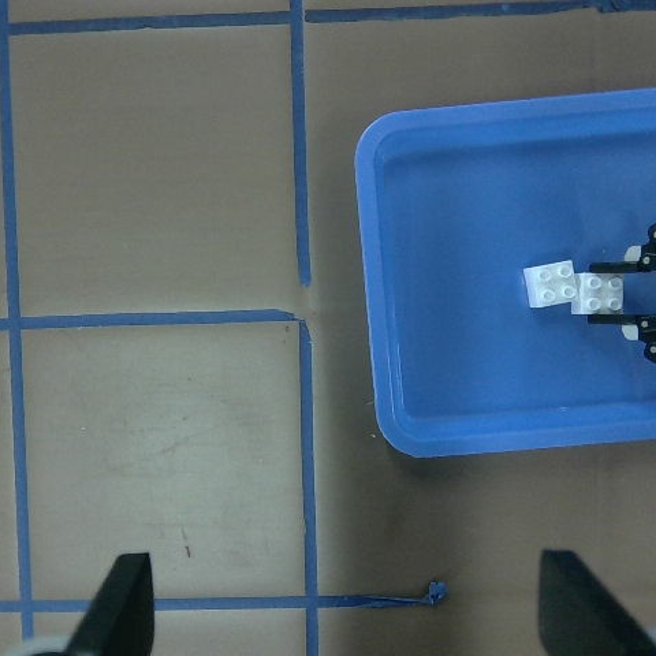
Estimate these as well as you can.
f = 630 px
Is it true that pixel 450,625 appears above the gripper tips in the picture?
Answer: no
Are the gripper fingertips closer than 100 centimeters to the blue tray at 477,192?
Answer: yes
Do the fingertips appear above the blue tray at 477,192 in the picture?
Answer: no
